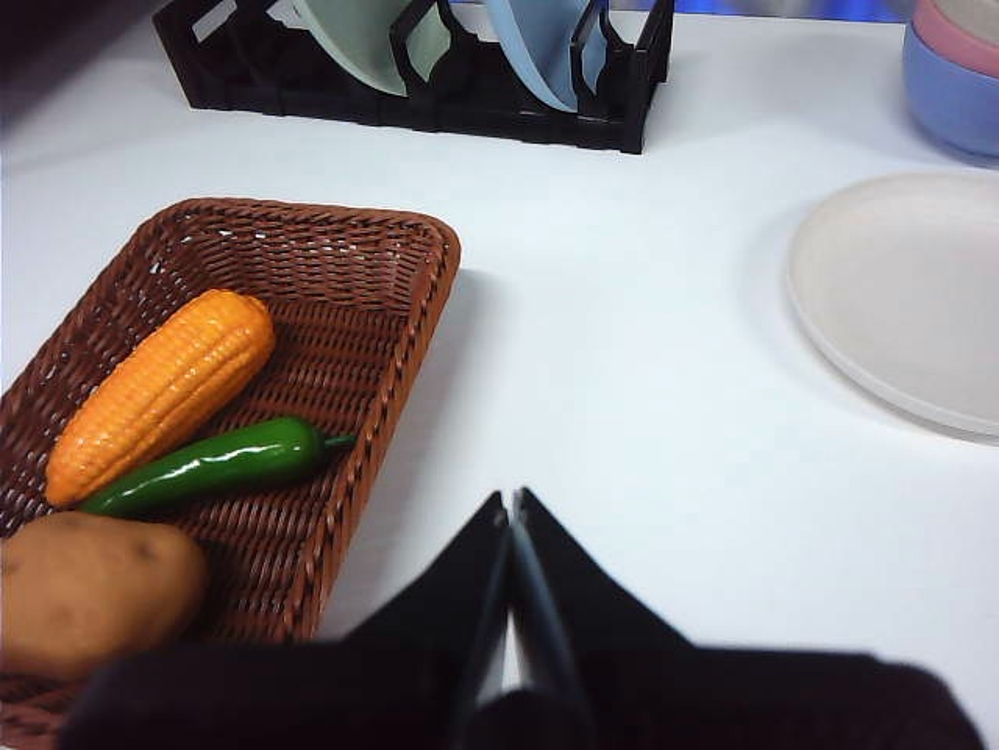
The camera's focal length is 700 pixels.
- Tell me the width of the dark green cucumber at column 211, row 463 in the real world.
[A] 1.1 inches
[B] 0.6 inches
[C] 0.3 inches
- [A]
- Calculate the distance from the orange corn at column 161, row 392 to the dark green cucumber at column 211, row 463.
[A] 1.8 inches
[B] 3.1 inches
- [A]
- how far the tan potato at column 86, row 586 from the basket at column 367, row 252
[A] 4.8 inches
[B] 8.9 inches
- [B]
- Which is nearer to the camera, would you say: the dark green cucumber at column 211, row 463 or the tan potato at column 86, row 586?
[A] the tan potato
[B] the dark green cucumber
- [A]
